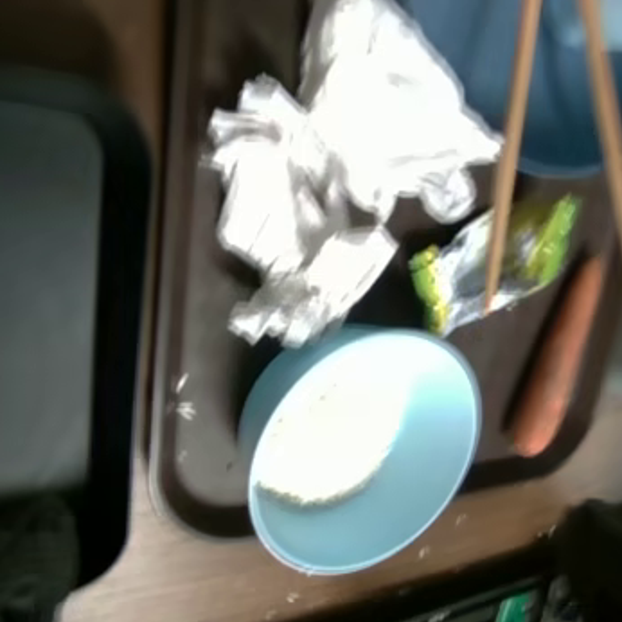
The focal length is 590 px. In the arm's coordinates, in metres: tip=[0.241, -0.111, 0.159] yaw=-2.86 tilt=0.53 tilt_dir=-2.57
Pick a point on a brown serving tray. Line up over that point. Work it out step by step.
Brown serving tray: at (234, 33)
Where the gripper would land: (120, 305)
Gap right in the picture: about 0.055 m
Gap up in the picture: about 0.100 m
Picture right, in the arm's axes = (cos(yaw), sin(yaw)) = (cos(-2.86), sin(-2.86)) = (-0.961, -0.278)
Picture up, in the arm's axes = (-sin(yaw), cos(yaw)) = (0.278, -0.961)
Move = gap right * picture right + gap up * picture up = 0.055 * (-0.961, -0.278) + 0.100 * (0.278, -0.961) = (-0.025, -0.111) m
New position = tip + move = (0.241, -0.111) + (-0.025, -0.111) = (0.216, -0.222) m
Length of the move = sqrt((-0.025)^2 + (-0.111)^2) = 0.114 m
Lined up before the move (within 0.02 m)? 0.114 >= 0.02, so no
